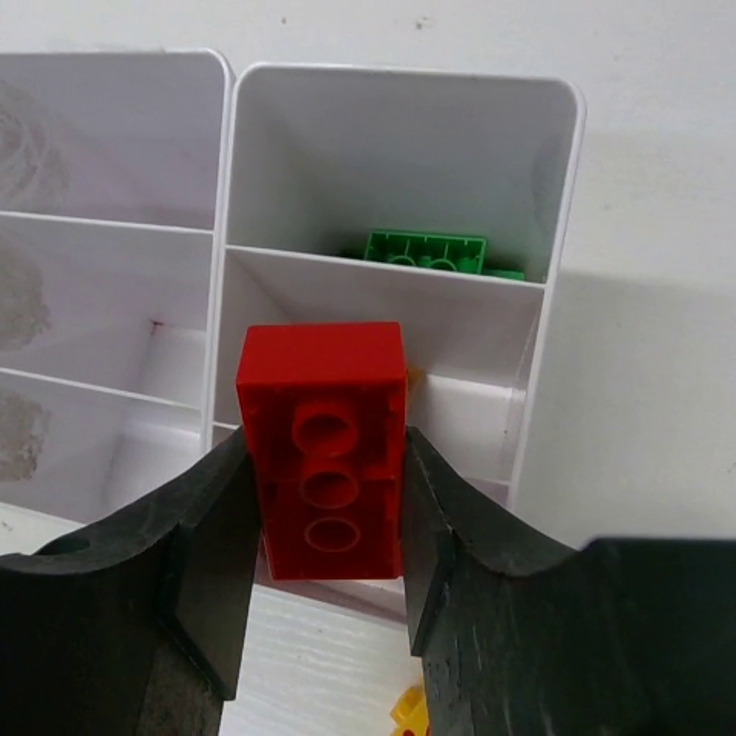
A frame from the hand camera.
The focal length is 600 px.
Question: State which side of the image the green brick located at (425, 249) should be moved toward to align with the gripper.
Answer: left

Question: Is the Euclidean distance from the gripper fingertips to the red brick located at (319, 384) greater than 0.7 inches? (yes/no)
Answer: yes

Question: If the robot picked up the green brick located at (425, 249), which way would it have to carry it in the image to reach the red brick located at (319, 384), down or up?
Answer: down

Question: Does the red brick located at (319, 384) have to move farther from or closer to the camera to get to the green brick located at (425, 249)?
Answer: farther

